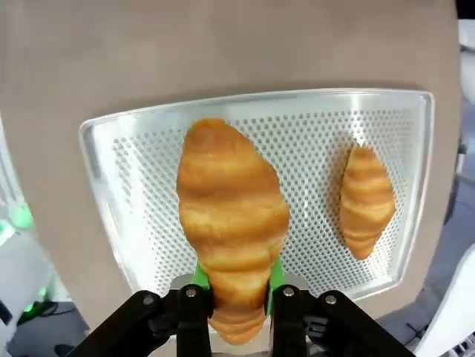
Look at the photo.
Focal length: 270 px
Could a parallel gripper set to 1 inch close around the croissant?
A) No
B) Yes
A) No

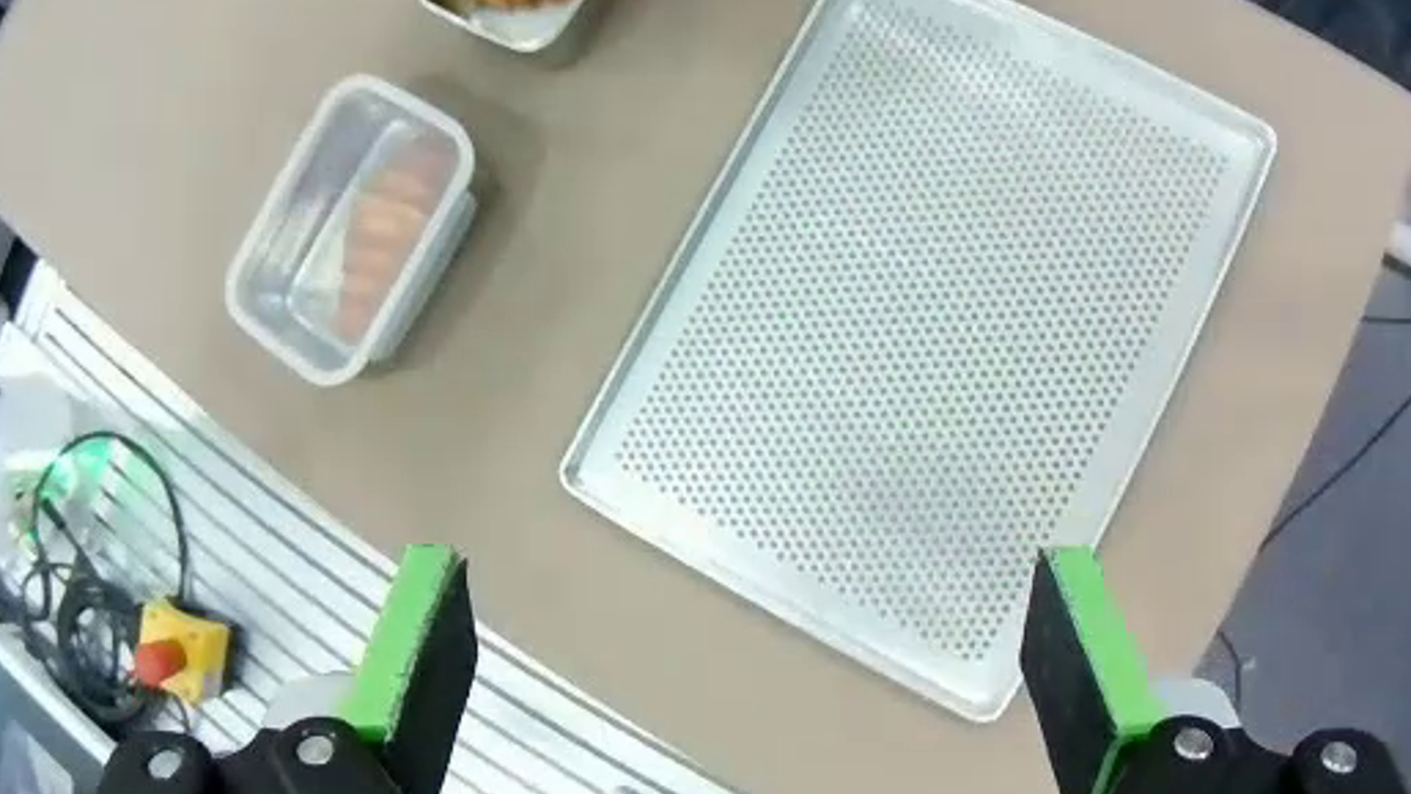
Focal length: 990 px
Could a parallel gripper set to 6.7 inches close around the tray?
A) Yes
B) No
B) No

